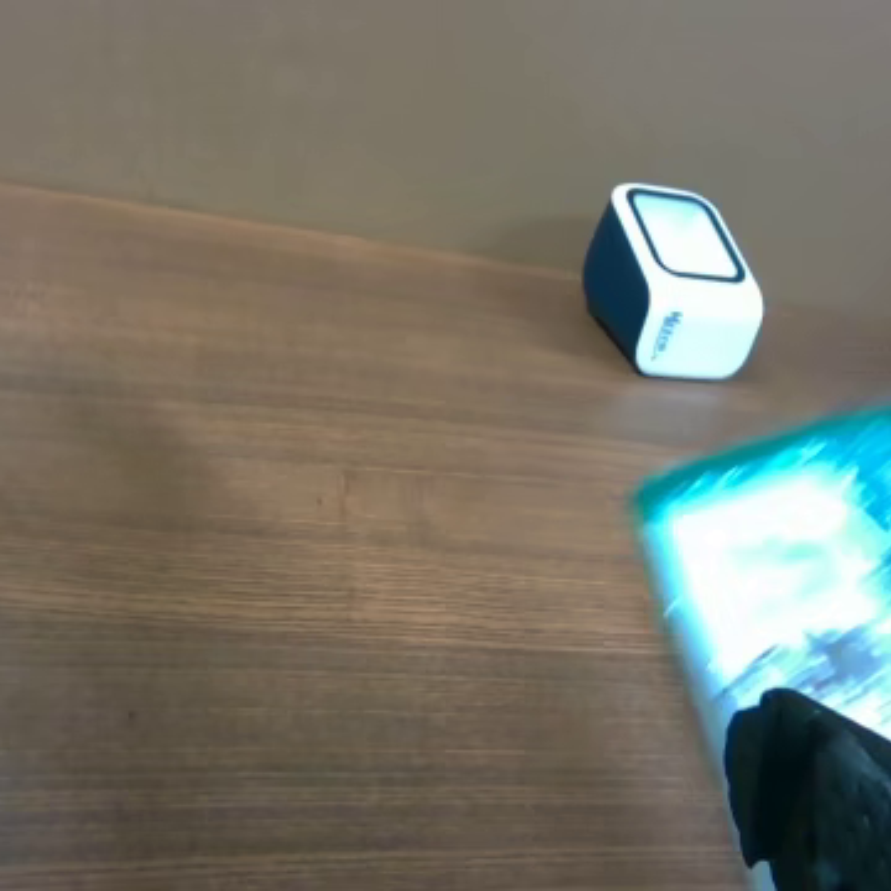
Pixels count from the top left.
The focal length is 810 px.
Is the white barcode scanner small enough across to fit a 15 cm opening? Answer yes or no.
Yes
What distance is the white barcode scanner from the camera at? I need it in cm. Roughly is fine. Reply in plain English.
That's 50 cm.
